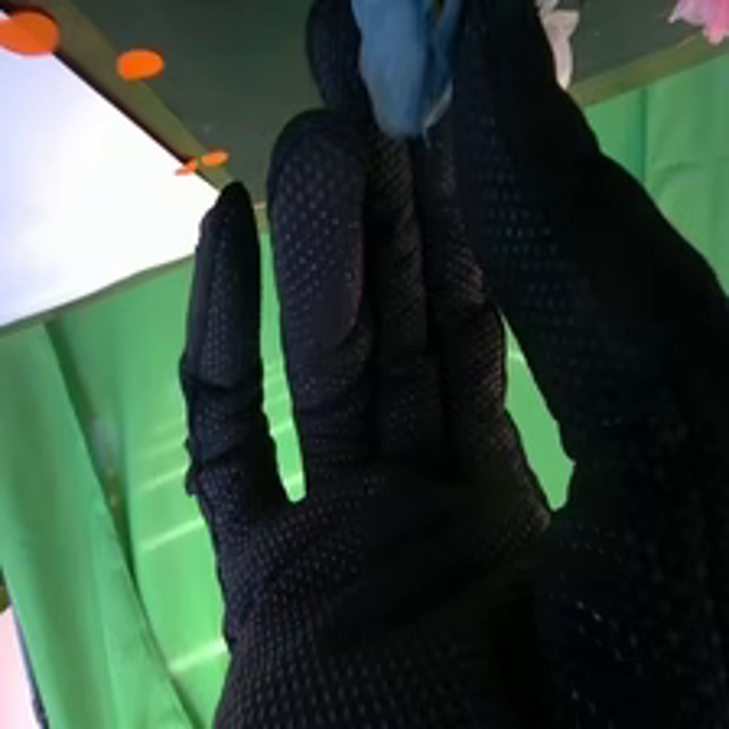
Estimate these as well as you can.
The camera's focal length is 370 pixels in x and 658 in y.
From the look of it, the spot at (x=76, y=613) is 0.855 meters from the camera.
The straight-line distance between the spot at (x=284, y=411) and the spot at (x=60, y=626) is 0.596 meters.
The spot at (x=157, y=297) lies at roughly 0.828 meters from the camera.
The spot at (x=154, y=411) is at a depth of 0.845 meters.
